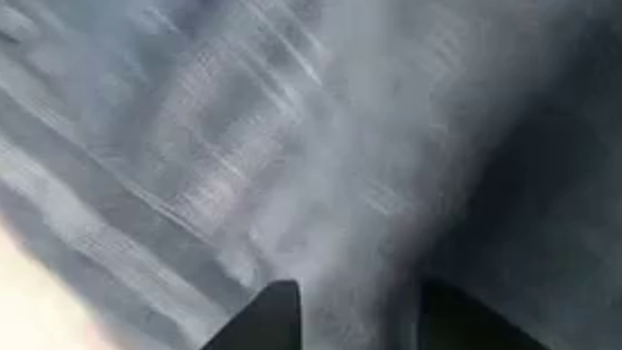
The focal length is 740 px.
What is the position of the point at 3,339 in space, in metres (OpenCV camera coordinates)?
(-0.073, 0.039, 0.171)

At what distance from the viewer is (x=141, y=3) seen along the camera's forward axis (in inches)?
5.81

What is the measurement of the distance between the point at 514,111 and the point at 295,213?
0.133 ft

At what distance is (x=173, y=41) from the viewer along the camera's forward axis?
0.470 ft

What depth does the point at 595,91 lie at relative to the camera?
0.11m

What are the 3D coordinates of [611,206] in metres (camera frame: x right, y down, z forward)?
(0.043, 0.005, 0.106)

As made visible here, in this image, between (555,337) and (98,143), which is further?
(98,143)

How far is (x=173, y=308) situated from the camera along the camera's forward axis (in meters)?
0.14

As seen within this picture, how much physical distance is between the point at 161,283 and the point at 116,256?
1.2 cm

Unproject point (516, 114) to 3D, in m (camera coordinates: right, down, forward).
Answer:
(0.031, -0.009, 0.111)

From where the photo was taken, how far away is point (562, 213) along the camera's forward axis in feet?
0.36

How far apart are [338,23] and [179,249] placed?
53mm

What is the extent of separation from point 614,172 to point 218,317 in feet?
0.24

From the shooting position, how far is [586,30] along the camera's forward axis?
0.351ft

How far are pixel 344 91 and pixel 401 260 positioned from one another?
0.097 feet

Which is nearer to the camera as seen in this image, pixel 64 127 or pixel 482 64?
pixel 482 64

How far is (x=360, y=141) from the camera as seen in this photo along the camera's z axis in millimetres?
121

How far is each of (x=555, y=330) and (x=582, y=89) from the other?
0.04 meters

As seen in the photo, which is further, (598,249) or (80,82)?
(80,82)

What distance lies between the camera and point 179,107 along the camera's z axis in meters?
0.14

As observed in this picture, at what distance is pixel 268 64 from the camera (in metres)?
0.13
